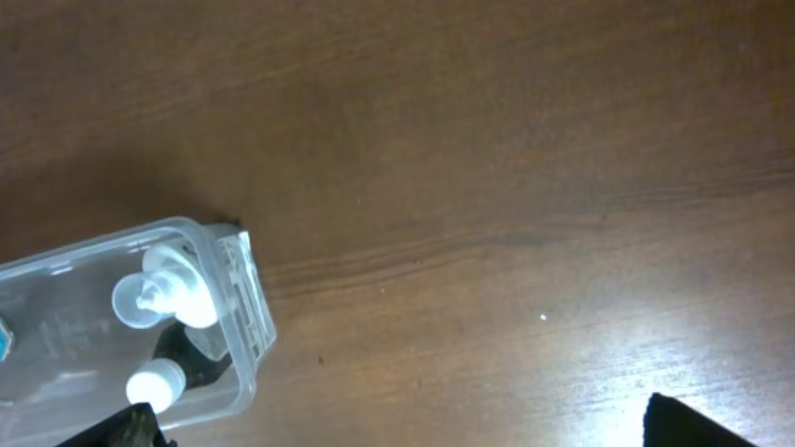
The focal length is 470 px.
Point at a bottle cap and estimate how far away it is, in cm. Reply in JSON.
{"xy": [155, 387], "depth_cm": 28.9}
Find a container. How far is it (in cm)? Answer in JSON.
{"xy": [5, 411], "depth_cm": 43.2}
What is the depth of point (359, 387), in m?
0.40
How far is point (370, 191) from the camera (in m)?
0.37
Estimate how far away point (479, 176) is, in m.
0.37
